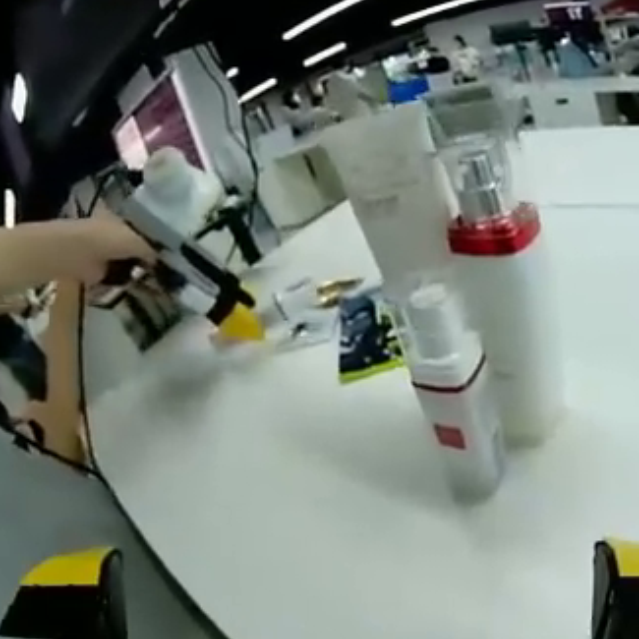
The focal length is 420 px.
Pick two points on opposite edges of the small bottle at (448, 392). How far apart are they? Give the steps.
True size ≈ 3.1 cm
Edges: (421, 402), (488, 380)
Size in the image = √((488 - 421)² + (402 - 380)²) = 71 px
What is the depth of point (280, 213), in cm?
351.6
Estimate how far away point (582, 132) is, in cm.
79.4
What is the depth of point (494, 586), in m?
0.172
